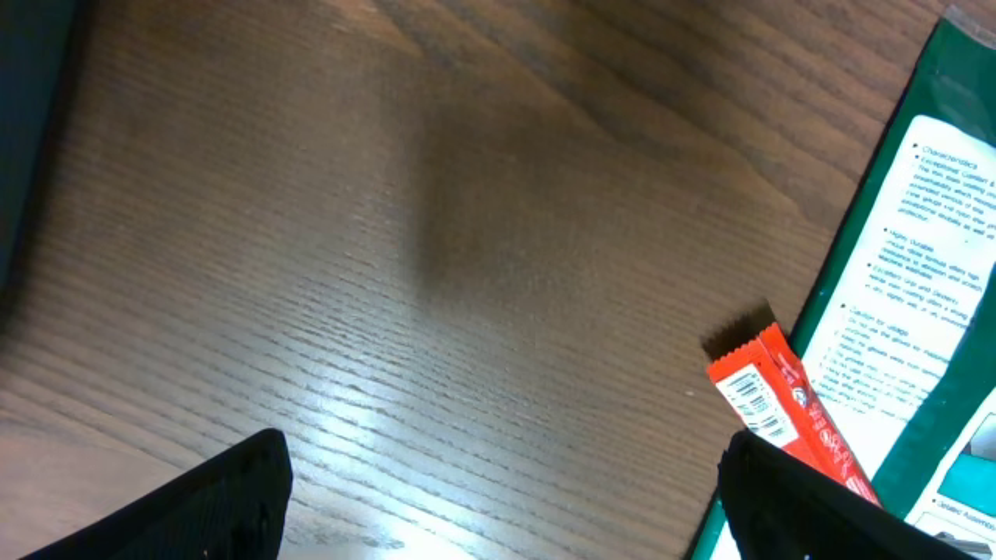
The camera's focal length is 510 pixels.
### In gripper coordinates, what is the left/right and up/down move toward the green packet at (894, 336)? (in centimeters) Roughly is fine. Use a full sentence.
It's 15 cm right and 3 cm down in the gripper's frame.

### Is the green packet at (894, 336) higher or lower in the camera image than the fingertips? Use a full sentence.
In the camera image, the green packet at (894, 336) appears higher than the fingertips.

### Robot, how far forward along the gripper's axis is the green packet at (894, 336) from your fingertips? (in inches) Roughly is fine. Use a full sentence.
The along-axis distance from the fingertips to the green packet at (894, 336) works out to 4 in.

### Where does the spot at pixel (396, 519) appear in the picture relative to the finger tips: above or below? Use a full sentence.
The spot at pixel (396, 519) appears below the finger tips in the picture.

